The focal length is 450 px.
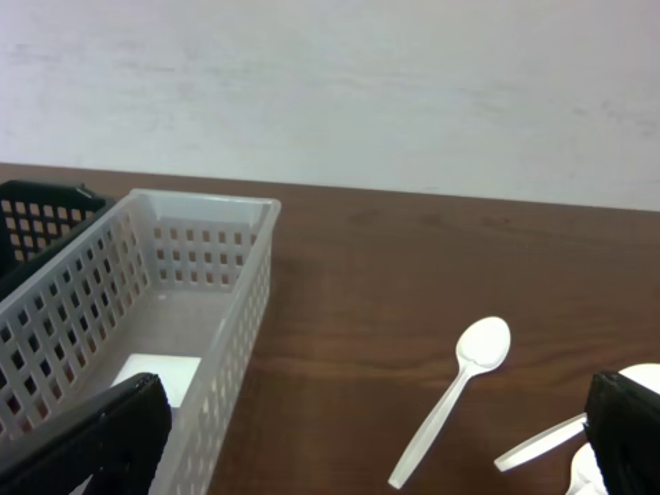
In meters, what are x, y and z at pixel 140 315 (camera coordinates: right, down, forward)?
(-0.152, 0.055, 0.376)

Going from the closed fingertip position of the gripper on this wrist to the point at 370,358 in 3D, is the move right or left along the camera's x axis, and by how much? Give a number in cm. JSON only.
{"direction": "right", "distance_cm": 2.4}

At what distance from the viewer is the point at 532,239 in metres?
0.515

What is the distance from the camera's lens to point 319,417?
0.296 meters

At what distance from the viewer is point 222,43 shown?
53.4 cm

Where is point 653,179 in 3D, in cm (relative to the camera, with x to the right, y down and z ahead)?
(44.7, -9.4, 57.5)

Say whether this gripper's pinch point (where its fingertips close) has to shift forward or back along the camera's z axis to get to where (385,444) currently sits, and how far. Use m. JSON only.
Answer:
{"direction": "forward", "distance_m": 0.184}

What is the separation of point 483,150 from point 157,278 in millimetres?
423

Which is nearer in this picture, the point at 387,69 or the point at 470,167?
the point at 387,69

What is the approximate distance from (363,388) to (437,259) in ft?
0.654

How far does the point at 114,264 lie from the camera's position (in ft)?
1.158

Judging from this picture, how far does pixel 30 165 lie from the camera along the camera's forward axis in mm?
636

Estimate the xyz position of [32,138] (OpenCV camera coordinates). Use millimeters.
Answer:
(-390, -144, 619)

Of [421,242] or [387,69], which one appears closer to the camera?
[421,242]

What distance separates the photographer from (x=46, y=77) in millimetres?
575

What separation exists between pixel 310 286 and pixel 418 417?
167 millimetres

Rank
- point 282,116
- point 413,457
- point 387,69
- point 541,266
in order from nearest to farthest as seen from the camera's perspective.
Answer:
point 413,457, point 541,266, point 387,69, point 282,116

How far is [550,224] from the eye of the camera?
21.61 inches

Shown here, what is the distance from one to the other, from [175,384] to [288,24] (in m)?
0.409

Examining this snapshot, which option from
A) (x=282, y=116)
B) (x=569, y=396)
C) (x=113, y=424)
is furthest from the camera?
(x=282, y=116)

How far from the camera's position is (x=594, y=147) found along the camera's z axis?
1.839ft

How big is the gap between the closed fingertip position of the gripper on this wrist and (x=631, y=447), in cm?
5.0

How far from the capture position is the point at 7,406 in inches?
10.02

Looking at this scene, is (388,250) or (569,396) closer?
(569,396)

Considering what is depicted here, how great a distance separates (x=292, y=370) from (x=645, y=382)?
0.861 ft

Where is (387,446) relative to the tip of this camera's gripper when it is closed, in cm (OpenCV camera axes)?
(2.8, 9.0, 18.3)

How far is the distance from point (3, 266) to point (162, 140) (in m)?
0.269
